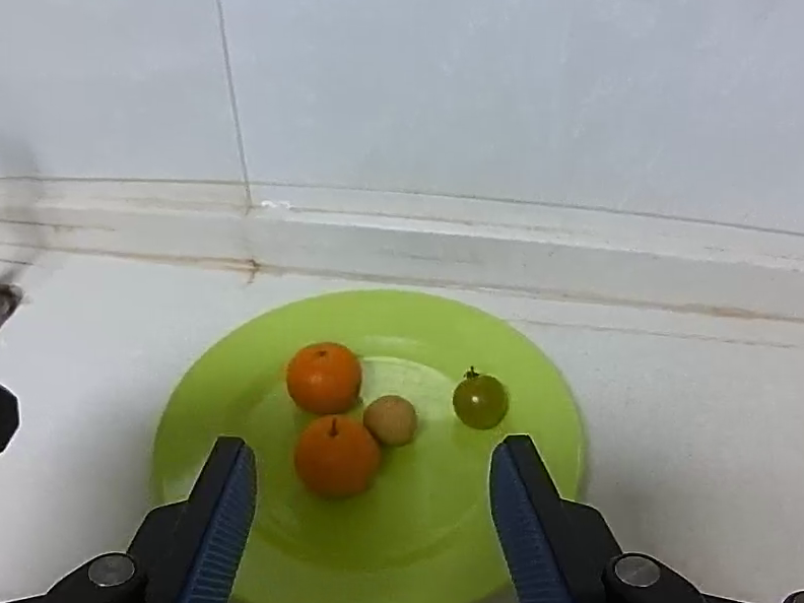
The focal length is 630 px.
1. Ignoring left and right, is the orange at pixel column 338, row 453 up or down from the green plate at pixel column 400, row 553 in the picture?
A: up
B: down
A
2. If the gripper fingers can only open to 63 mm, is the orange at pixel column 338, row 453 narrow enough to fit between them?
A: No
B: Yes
B
